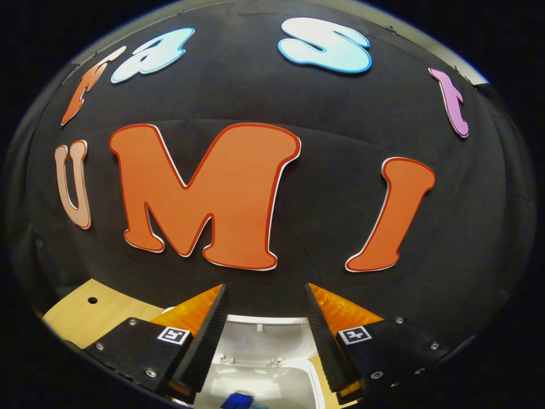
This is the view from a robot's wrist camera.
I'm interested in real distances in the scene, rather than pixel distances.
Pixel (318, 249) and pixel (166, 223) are 283 mm apart.
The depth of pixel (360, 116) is 229 mm.
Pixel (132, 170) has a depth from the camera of 244 mm.
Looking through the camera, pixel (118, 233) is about 298 mm away.
